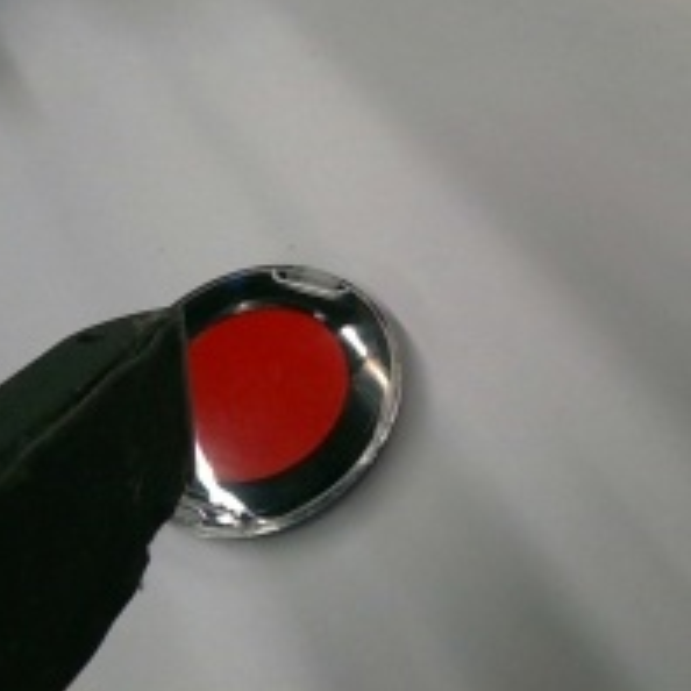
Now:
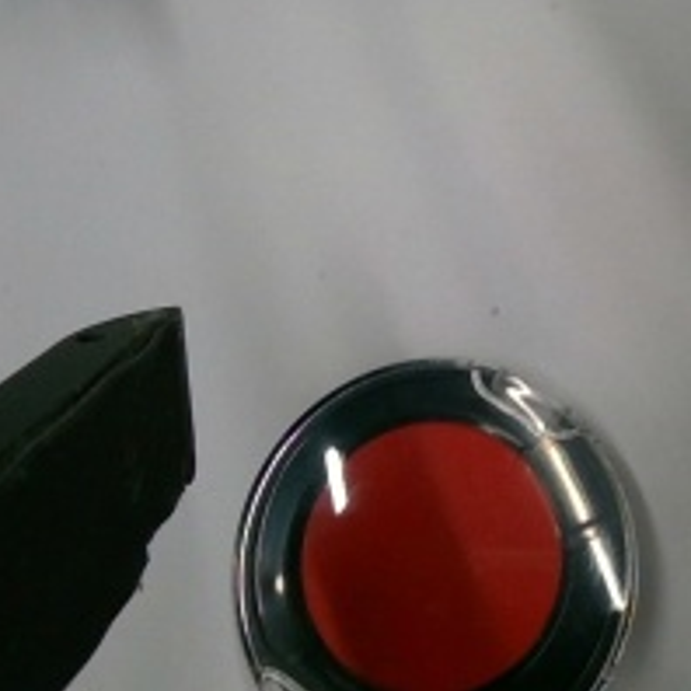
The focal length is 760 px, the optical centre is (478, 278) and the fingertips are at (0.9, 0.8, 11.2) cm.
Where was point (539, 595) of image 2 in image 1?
[332, 397]
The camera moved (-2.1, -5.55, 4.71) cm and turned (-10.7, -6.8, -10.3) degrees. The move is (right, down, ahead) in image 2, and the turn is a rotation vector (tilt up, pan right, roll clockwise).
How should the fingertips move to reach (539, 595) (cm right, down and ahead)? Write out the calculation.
Same point in image 1: (332, 397)
Lens distortion: small
With the camera's turn undone = (332, 397) rotated by (10.7, 6.8, 10.3) degrees = (419, 235)
Disparity in y = 235 − 595 = -360 px
Pixels from centre = 235 − 278 = -43 px
Depth = (focal length × move down − pixels from centre × move ahead) ÷ disparity = (760 × (-5.55) − (-43) × 4.71) ÷ (-360) = (-4218 − (-202.53)) ÷ (-360) = -4015.47 ÷ (-360) = 11.2 cm
Right of the camera = (x − centre x) × depth ÷ focal length = (539 − 478) × 11.2 ÷ 760 = 0.9 cm
Down from the camera = (y − centre y) × depth ÷ focal length = (595 − 278) × 11.2 ÷ 760 = 4.7 cm
Offset = (right, down, depth) − fingertips = (0.9, 4.7, 11.2) − (0.9, 0.8, 11.2) = (0.0, 3.9, 0.0) cm
Between the fingers? no
